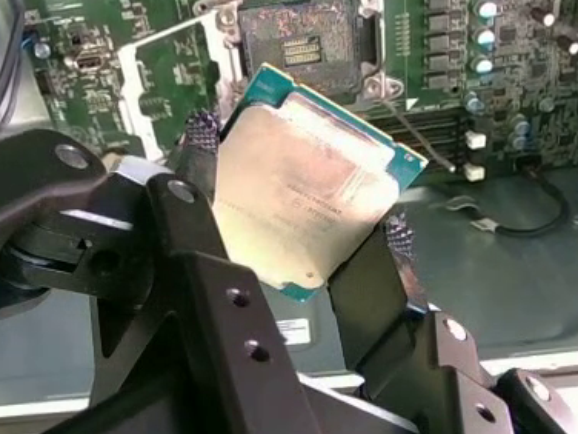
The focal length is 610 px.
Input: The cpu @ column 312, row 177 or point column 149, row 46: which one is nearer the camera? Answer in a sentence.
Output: Between the cpu @ column 312, row 177 and point column 149, row 46, the one that comes first in depth is the cpu @ column 312, row 177.
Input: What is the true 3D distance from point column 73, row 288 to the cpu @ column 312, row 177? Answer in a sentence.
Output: Measured point to point, point column 73, row 288 and the cpu @ column 312, row 177 are 6 centimetres apart.
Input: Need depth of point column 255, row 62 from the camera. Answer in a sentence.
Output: The camera depth at point column 255, row 62 is 32 centimetres.
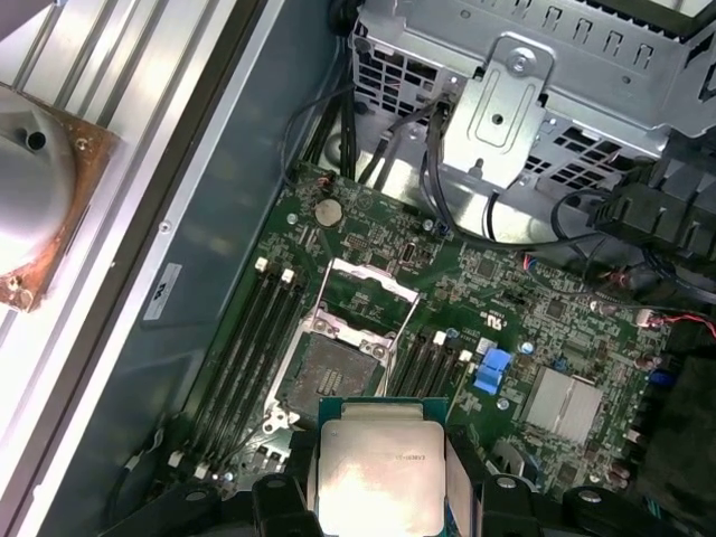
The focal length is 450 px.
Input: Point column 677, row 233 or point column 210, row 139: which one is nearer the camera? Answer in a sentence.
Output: Between point column 677, row 233 and point column 210, row 139, the one that comes first in depth is point column 210, row 139.
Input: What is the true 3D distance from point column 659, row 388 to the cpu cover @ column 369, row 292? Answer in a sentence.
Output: Measured point to point, point column 659, row 388 and the cpu cover @ column 369, row 292 are 22 centimetres apart.
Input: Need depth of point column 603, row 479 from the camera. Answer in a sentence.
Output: The camera depth at point column 603, row 479 is 31 centimetres.
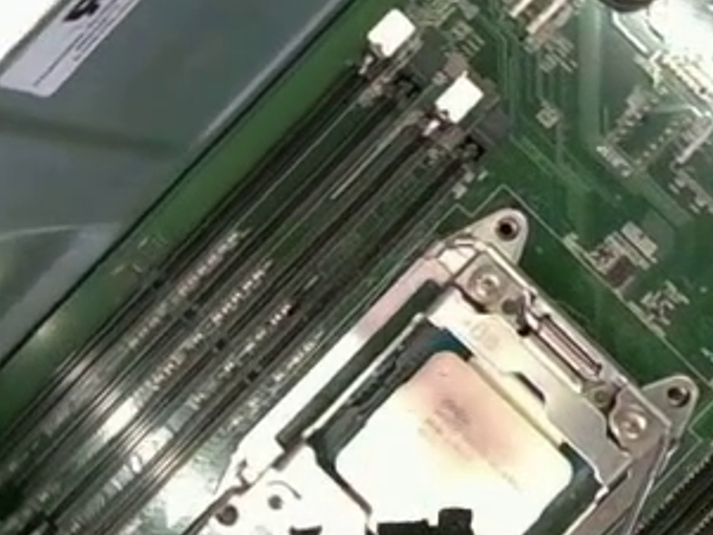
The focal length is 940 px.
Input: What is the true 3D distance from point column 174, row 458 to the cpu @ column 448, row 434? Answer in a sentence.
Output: Measured point to point, point column 174, row 458 and the cpu @ column 448, row 434 are 6 centimetres apart.
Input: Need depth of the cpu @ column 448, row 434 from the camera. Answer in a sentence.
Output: The camera depth at the cpu @ column 448, row 434 is 21 centimetres.
